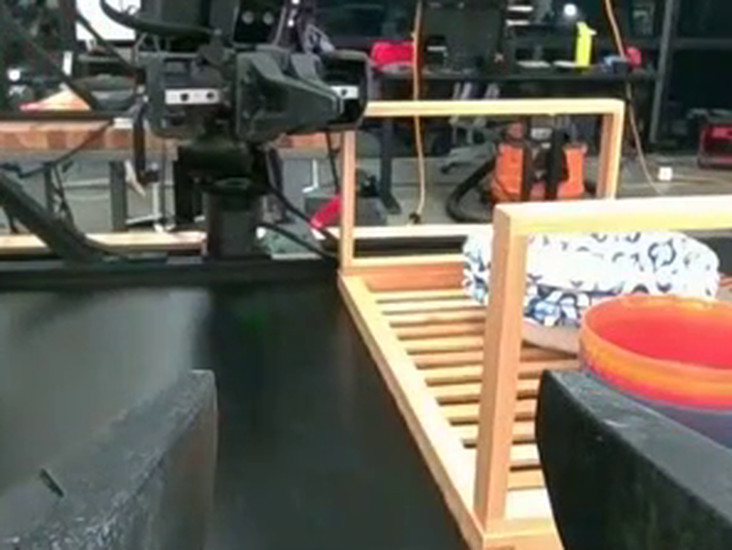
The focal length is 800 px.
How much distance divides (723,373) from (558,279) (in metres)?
0.159

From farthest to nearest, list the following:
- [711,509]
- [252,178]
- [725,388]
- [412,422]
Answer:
[252,178], [412,422], [725,388], [711,509]

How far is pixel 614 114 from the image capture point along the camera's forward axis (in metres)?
0.743

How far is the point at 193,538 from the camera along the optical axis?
3.57 inches

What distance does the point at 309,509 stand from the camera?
0.404 m

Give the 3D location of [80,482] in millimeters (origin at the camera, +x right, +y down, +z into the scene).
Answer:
(-26, 19, 72)

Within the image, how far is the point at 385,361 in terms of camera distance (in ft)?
1.817

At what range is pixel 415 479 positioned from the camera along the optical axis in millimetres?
435

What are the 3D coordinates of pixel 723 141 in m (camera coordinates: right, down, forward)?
(2.331, -0.870, 5.396)

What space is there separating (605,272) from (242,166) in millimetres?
342

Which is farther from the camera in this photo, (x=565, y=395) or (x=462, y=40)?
(x=462, y=40)

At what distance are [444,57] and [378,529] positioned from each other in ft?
14.330

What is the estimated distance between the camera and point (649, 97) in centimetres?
522.6

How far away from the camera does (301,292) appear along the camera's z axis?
0.735 m

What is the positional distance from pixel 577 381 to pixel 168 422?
0.166ft

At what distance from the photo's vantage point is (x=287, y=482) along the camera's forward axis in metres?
0.429

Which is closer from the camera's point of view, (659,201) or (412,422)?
(659,201)

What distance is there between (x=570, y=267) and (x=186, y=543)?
20.16 inches

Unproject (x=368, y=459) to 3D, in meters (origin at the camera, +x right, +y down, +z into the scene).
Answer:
(0.001, 0.104, 0.454)

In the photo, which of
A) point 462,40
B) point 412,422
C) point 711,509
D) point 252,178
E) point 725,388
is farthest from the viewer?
point 462,40

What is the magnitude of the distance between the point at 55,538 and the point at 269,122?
20.40 inches

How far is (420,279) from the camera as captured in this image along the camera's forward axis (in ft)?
2.413

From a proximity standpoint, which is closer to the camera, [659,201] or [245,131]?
[659,201]
